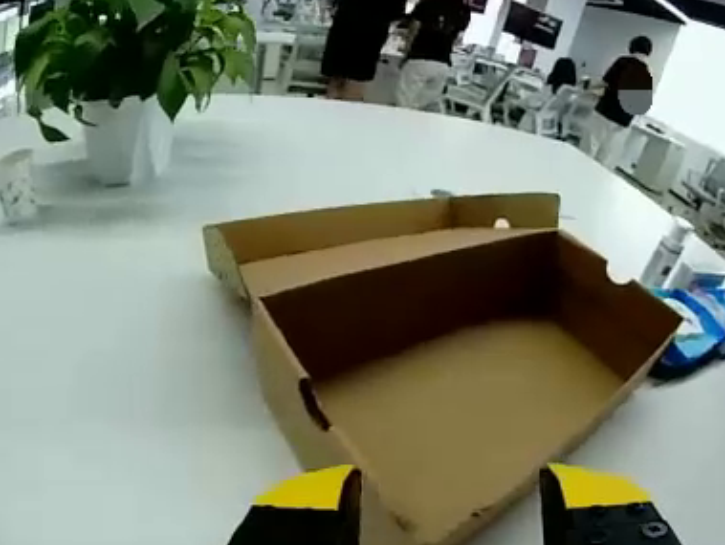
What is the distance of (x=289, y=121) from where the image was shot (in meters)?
0.813

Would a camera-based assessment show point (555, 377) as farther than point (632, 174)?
No

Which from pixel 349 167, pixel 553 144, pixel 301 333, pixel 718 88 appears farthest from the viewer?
pixel 718 88

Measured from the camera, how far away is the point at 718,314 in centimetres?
36.6

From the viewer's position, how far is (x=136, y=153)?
0.478 m

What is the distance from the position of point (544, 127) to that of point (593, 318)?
11.201 ft

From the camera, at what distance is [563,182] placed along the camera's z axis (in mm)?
789

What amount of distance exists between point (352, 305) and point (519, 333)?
6.96 inches

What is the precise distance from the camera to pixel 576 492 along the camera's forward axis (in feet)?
0.252

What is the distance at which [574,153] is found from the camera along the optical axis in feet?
3.581

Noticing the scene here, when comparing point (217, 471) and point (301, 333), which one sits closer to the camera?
point (217, 471)

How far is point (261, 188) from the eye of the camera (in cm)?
53.4

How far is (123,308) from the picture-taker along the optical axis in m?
0.317

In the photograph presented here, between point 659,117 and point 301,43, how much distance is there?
479.2cm

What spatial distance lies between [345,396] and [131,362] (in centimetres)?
17.2

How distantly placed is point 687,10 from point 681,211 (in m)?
3.314

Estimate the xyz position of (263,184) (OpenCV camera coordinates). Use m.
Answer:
(-0.141, -0.120, 0.543)

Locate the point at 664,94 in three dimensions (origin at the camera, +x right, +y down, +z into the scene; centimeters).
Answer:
(403.8, -263.7, 409.4)

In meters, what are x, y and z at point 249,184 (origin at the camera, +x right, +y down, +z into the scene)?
(-0.160, -0.120, 0.539)

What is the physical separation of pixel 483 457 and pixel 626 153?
4887 mm

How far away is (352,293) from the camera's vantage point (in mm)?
265

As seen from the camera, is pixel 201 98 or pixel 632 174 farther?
pixel 632 174

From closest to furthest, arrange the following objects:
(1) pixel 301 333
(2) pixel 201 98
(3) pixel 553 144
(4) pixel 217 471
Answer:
(4) pixel 217 471
(1) pixel 301 333
(2) pixel 201 98
(3) pixel 553 144
